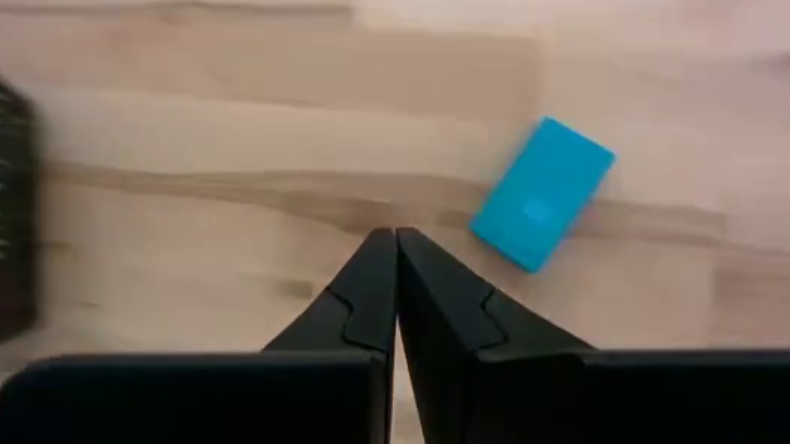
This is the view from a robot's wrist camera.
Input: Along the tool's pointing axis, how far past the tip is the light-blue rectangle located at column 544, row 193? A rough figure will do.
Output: It's 10 cm.
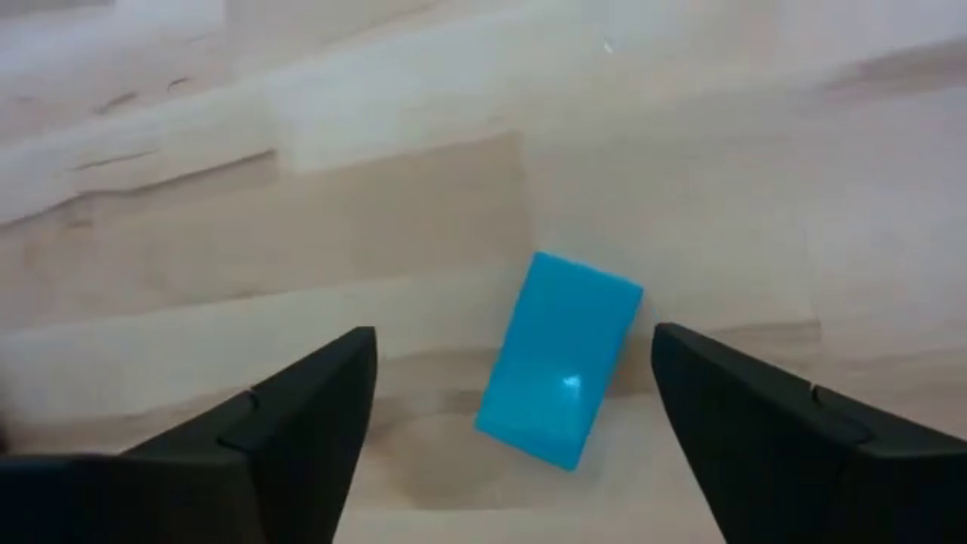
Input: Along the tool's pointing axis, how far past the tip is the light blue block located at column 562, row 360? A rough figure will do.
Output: It's 4 cm.
